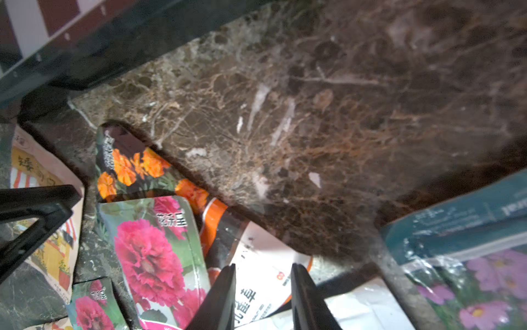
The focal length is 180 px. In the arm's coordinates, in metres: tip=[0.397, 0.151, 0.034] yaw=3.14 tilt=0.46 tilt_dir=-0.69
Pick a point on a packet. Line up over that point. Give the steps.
Packet: pixel (94, 312)
Spot straight below the gripper: (266, 267)
Offset right in the picture ≈ -0.208 m
Offset up in the picture ≈ -0.117 m
Picture right, in the arm's axes = (cos(yaw), sin(yaw)) = (cos(3.14), sin(3.14)) = (-1.000, 0.002)
Picture up, in the arm's axes = (-sin(yaw), cos(yaw)) = (-0.002, -1.000)
Move = offset right × picture right + offset up × picture up = -0.208 × (-1.000, 0.002) + (-0.117) × (-0.002, -1.000) = (0.208, 0.117) m
Goal = tip + move = (0.397, 0.151) + (0.208, 0.117) = (0.605, 0.268) m
Distance to move = √(0.208² + 0.117²) = 0.239 m
Lined up to begin with (within 0.02 m)? 0.239 ≥ 0.02, so no
